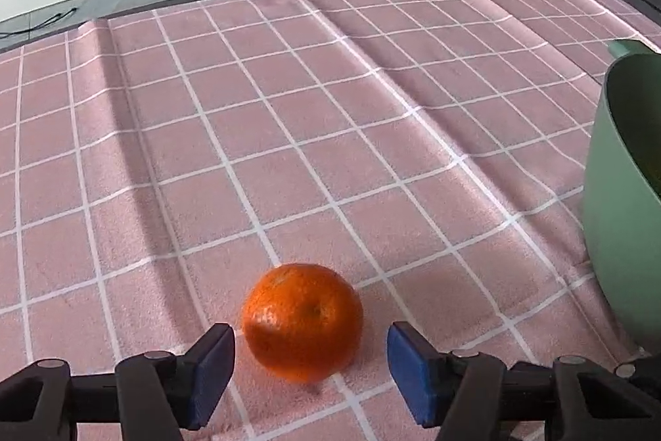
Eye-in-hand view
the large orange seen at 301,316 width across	1.6 inches.
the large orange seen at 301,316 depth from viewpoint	6.2 inches.
